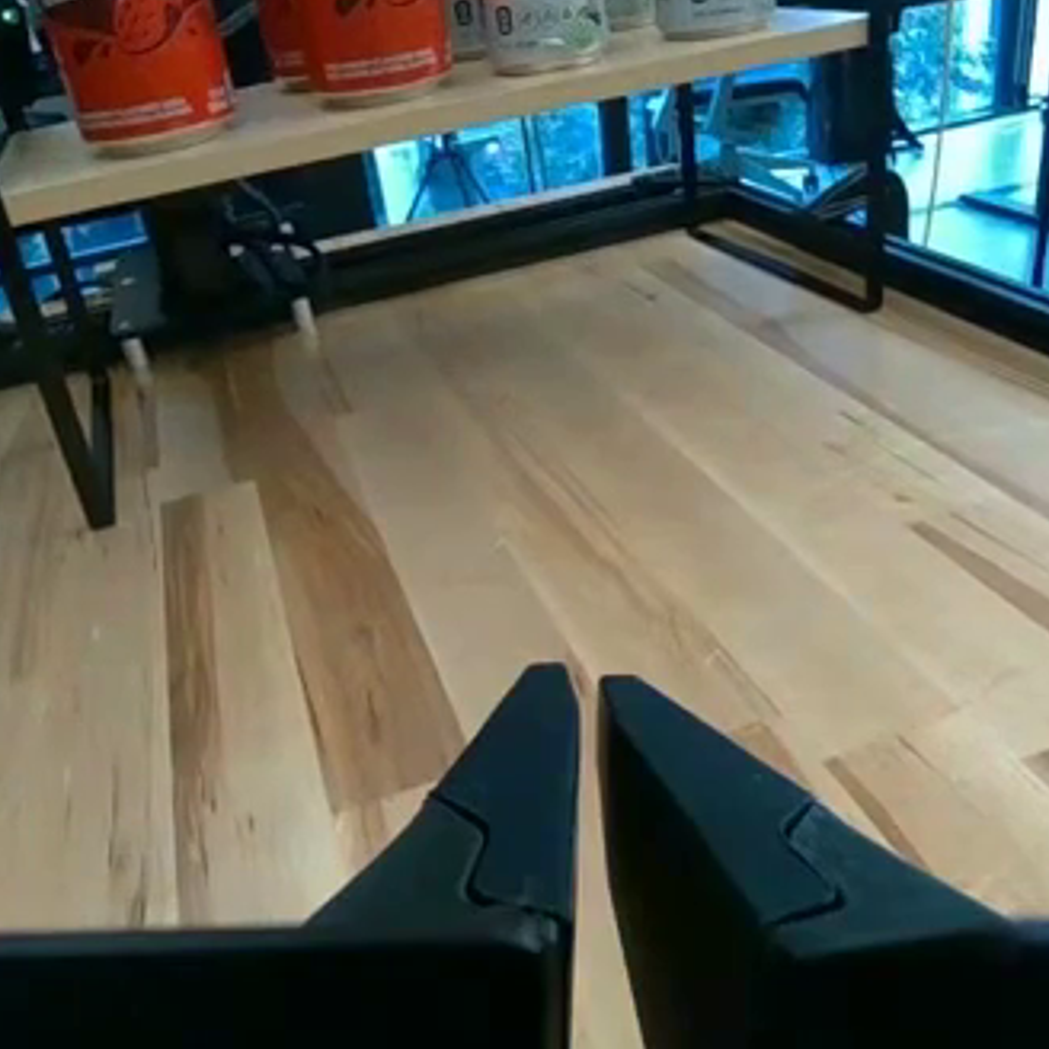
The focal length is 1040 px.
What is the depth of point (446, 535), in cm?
41.9
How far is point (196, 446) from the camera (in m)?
0.528
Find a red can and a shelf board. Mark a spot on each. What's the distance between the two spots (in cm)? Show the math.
Red can: pixel (378, 4), depth ≈ 42.5 cm
Shelf board: pixel (65, 180), depth ≈ 40.1 cm
Offset in the image plane ≈ 14.4 cm
Depth offset = 42.5 − 40.1 = 2.4 cm
Straight-line distance = √(offset in the image plane² + depth offset²) = √(14.4² + 2.4²) = 14.6 cm
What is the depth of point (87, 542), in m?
0.456
